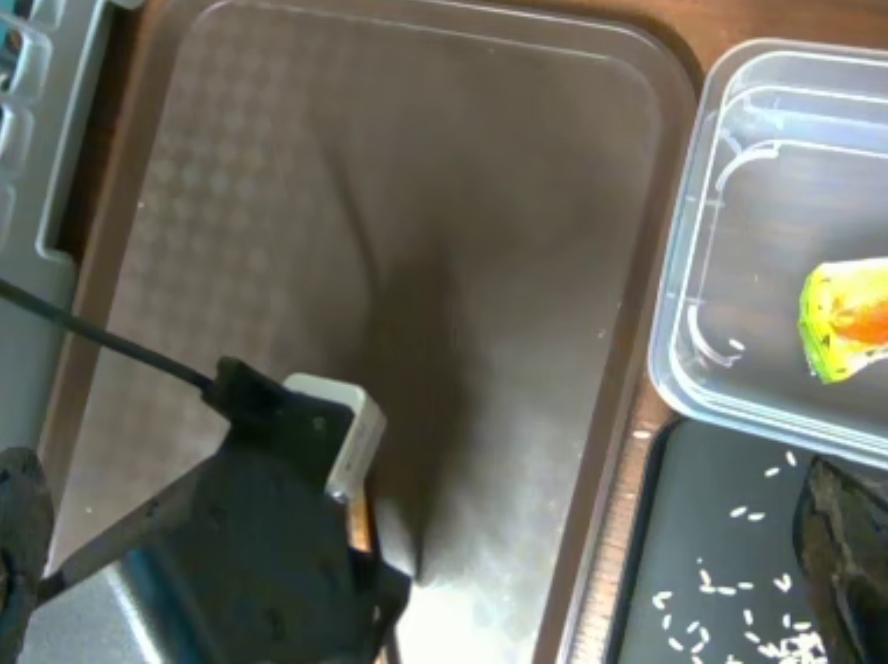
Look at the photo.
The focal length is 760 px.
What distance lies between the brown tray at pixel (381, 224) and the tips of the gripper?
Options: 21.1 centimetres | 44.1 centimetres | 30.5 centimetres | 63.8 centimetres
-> 30.5 centimetres
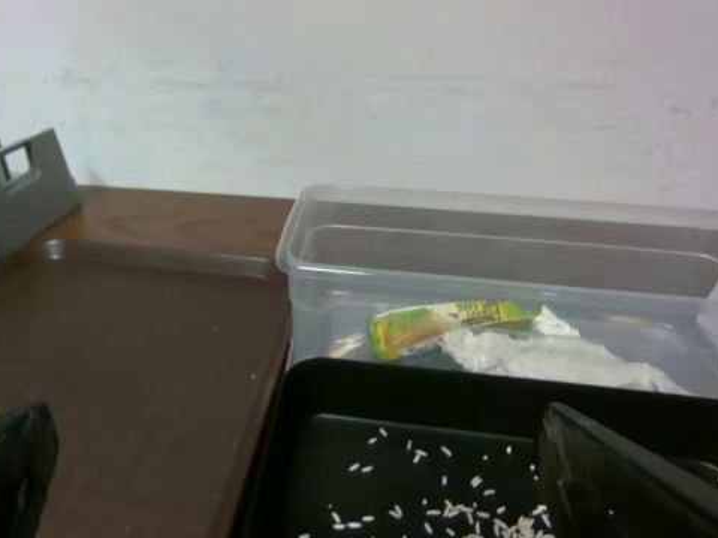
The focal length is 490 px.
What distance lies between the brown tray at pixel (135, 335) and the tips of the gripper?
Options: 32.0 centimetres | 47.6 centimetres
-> 32.0 centimetres
